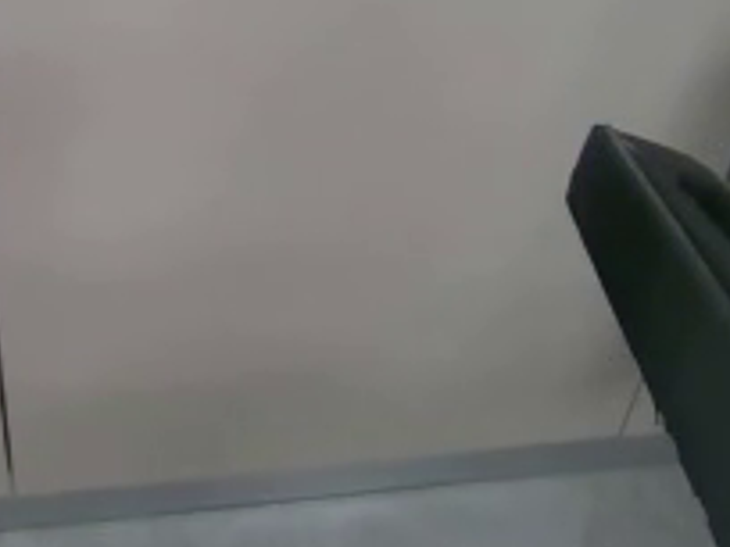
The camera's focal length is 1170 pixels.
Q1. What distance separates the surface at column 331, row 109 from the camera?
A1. 58.7 centimetres

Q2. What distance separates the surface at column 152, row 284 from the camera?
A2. 63.3 centimetres

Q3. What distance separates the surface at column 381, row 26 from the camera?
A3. 56.3 centimetres

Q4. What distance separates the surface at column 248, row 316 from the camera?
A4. 67.0 centimetres

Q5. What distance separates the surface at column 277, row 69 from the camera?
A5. 56.2 centimetres

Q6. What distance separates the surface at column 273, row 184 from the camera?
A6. 60.9 centimetres

